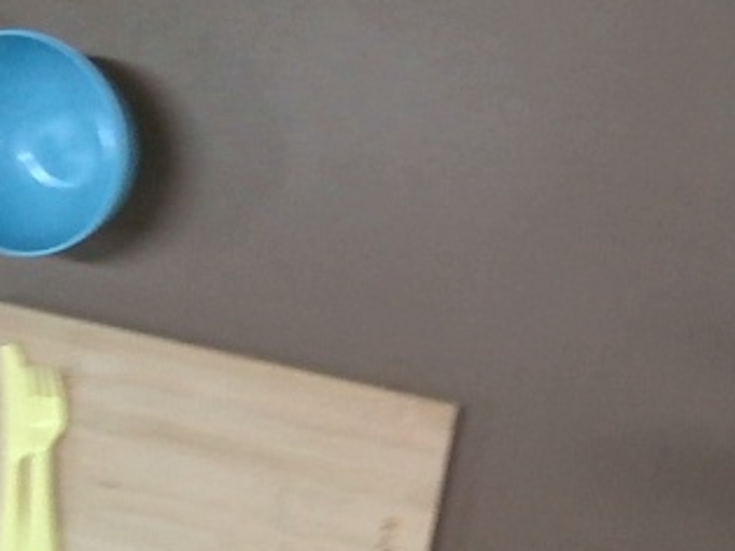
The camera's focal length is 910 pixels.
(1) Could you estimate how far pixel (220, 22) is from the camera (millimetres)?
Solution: 614 millimetres.
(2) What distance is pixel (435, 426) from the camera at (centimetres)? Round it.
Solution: 59 centimetres.
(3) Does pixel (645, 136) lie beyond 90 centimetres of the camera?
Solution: No.
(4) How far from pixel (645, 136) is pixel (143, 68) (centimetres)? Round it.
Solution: 33 centimetres.
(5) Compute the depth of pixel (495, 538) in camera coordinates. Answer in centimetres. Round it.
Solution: 60 centimetres.
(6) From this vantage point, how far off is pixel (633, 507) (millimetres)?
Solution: 574 millimetres.
